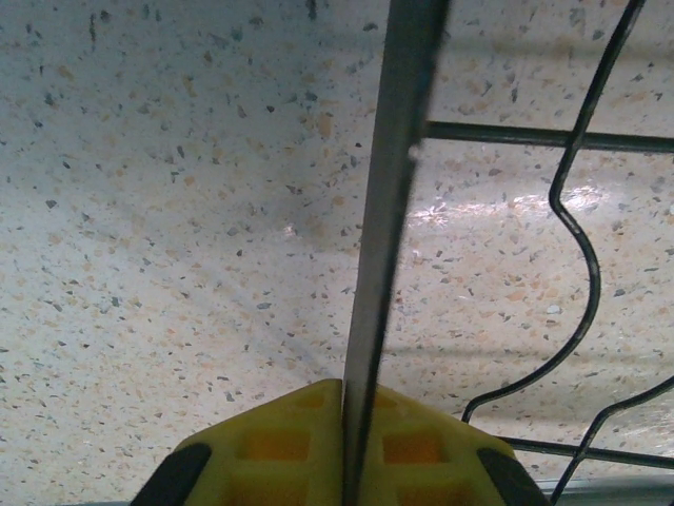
I need to know: is pixel (99, 93) nearer the camera than pixel (461, 345) is? Answer: yes
Pixel (187, 140) or pixel (438, 459), farther from camera? Reply in plain English. Answer: Pixel (187, 140) is the farther one.
What's the distance between pixel (424, 402) and pixel (461, 345)? Answer in cm. Reply in plain English. Answer: I get 3.0 cm.
I'd like the distance from the camera to pixel (424, 402). Answer in cm. Reply in plain English. Answer: About 15.0 cm from the camera.
How far from the camera would you say pixel (599, 323) is? Answer in cm. Reply in plain English. Answer: 12.8 cm, roughly.
What distance is pixel (291, 281) from the camera at? Answer in cm. Reply in plain English. Answer: Looks like 12.3 cm.
Taking depth into account, what's the distance between pixel (599, 323) and pixel (291, 281)? Answer in cm. Reply in plain English. Answer: About 9.7 cm apart.
What is the distance between pixel (438, 459) and pixel (187, 140), measured point to point? Answer in cm. Reply in plain English. Answer: roughly 8.8 cm
